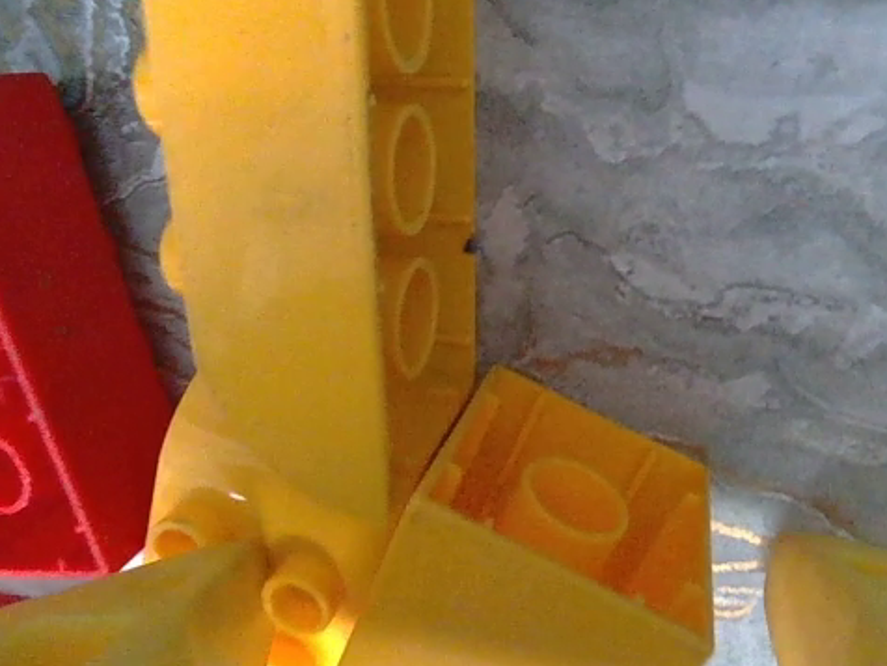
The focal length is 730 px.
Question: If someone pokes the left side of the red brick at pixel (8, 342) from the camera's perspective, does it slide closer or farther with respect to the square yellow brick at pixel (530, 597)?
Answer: closer

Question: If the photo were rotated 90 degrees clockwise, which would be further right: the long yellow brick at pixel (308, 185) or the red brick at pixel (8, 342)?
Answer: the long yellow brick

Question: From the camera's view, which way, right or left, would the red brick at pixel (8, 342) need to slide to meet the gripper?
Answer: right

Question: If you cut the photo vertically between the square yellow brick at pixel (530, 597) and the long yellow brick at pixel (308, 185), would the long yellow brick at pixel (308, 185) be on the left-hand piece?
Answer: yes

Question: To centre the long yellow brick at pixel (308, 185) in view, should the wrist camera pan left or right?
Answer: left

